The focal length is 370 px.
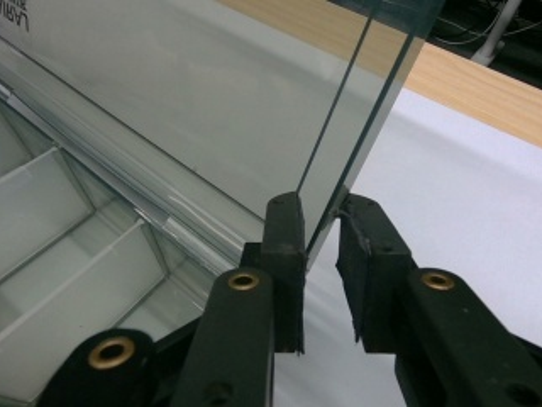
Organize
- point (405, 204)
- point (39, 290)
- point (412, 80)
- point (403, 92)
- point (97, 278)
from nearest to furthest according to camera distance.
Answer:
point (97, 278)
point (39, 290)
point (405, 204)
point (403, 92)
point (412, 80)

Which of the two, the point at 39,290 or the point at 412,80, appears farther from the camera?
the point at 412,80

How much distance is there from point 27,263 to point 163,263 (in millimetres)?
60

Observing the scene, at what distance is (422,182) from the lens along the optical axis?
0.607ft

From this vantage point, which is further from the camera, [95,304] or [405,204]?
[405,204]

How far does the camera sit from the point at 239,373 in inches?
1.91

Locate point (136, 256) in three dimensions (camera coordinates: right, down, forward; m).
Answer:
(-0.045, 0.018, 0.126)

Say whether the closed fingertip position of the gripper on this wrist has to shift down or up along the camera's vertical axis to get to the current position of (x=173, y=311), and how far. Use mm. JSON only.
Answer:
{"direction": "down", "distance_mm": 35}

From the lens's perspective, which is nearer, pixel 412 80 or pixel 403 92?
pixel 403 92

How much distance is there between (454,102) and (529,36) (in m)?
1.579

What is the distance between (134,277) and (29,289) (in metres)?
0.051

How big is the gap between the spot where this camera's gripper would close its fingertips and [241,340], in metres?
0.062

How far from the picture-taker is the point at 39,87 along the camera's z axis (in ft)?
0.521

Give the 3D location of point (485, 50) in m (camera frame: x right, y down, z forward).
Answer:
(0.777, -0.556, 1.288)

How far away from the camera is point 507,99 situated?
26.0cm

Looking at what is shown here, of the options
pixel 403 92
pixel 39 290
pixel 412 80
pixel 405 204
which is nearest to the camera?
pixel 39 290

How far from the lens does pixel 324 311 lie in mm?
146

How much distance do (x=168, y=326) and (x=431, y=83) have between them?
0.244 m

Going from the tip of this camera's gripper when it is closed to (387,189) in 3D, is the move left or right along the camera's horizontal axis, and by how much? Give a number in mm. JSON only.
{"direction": "right", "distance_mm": 44}

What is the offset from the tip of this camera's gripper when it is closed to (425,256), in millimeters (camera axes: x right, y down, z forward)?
(55, 17, 49)

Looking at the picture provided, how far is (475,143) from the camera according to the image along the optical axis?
202 mm

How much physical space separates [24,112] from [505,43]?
168.3 cm

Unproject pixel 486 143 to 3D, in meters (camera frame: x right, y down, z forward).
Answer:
(0.123, -0.034, 0.202)

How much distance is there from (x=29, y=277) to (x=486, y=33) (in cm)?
170.7

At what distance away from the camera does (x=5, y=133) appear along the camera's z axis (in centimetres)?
16.9

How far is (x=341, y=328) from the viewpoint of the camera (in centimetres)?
14.2

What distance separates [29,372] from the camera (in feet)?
0.362
